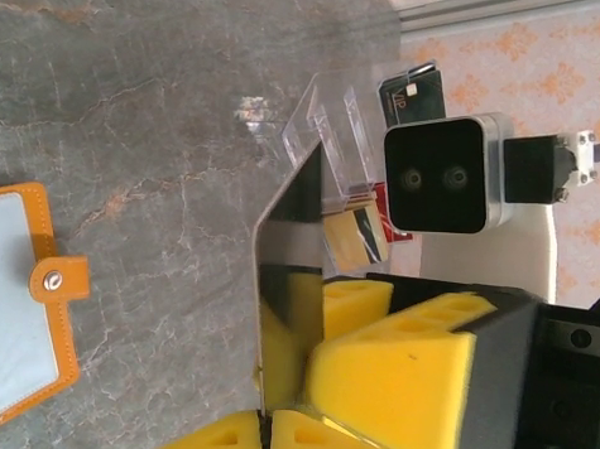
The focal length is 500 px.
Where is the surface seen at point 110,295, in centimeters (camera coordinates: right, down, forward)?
(-10.8, 4.1, 27.3)

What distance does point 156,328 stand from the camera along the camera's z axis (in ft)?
1.007

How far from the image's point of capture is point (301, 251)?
0.338ft

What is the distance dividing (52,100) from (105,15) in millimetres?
63

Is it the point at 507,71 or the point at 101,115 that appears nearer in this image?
the point at 101,115

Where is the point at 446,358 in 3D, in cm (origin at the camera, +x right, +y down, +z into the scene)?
(3.4, 3.2, 11.8)

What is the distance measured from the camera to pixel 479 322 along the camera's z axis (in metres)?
0.131

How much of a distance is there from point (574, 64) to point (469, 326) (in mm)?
754

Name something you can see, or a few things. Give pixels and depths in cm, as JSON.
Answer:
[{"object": "dark credit card", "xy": [287, 252], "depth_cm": 9.3}]

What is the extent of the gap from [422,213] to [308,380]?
94mm

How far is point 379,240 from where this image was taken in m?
0.549

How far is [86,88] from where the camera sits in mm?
258

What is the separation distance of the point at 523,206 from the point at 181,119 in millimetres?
224

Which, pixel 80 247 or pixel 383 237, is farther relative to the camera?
pixel 383 237

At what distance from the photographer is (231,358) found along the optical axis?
1.262 ft

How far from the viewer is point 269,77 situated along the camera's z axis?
43.3 cm

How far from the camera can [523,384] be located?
148mm

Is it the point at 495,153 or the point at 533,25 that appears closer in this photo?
the point at 495,153
